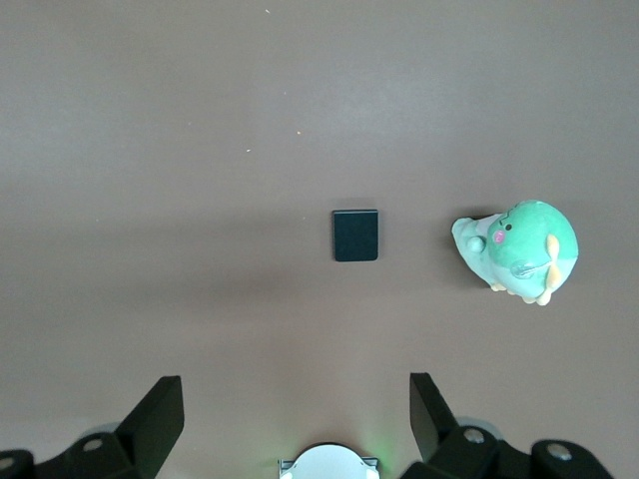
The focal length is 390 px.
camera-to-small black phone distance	62.2 centimetres
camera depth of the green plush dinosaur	46.8 centimetres
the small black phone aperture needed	7.5 centimetres
